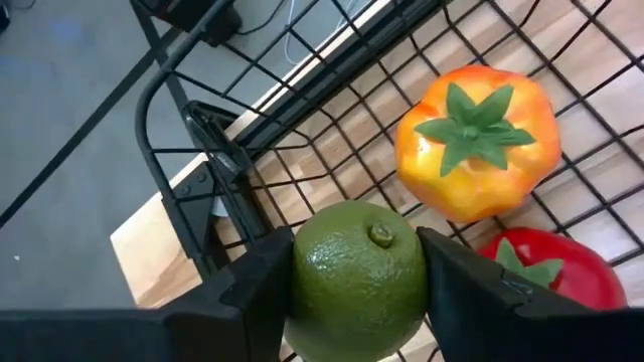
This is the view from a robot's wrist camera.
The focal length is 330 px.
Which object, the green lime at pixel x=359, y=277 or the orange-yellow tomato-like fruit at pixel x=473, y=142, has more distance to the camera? I think the orange-yellow tomato-like fruit.
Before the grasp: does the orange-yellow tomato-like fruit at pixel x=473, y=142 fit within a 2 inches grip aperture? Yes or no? no
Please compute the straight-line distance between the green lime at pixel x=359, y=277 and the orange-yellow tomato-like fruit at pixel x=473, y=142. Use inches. Roughly 3.8 inches.
